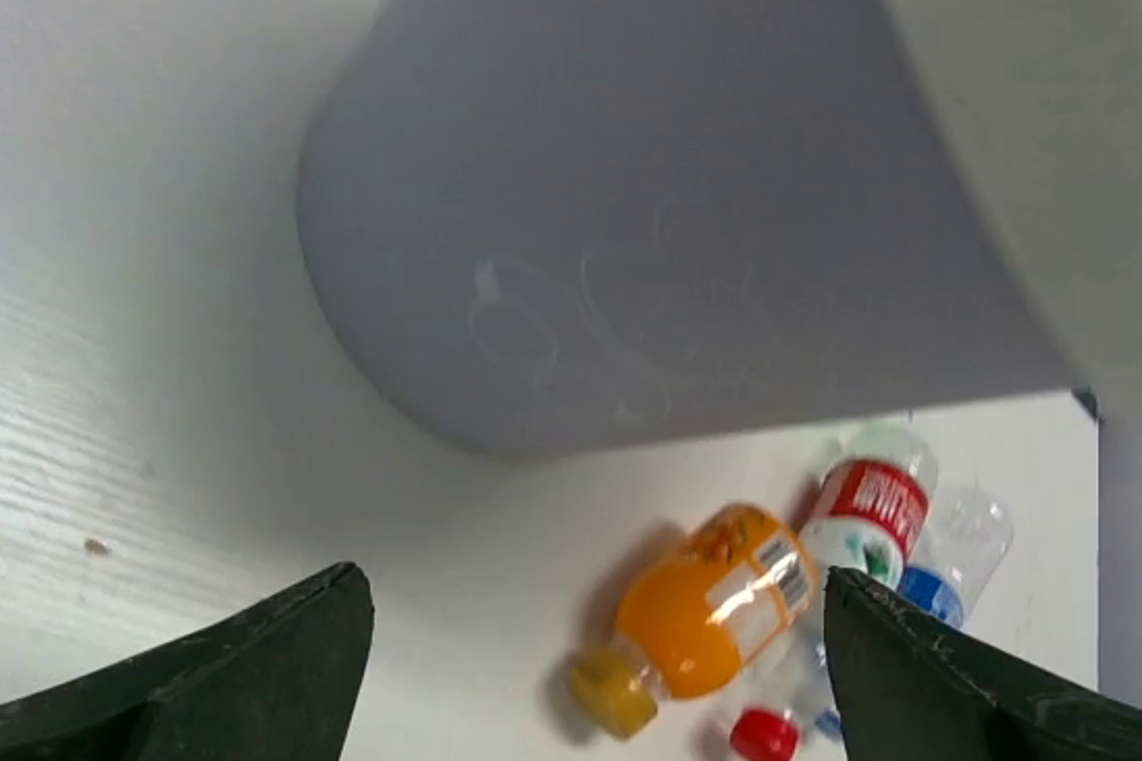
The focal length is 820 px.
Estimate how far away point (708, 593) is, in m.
0.357
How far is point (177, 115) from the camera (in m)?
0.288
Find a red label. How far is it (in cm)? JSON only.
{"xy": [876, 493], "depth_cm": 47.2}
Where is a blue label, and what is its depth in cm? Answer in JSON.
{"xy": [918, 579], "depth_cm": 49.3}
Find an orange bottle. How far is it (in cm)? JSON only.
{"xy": [695, 618], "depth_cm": 35.3}
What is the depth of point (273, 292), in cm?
30.5
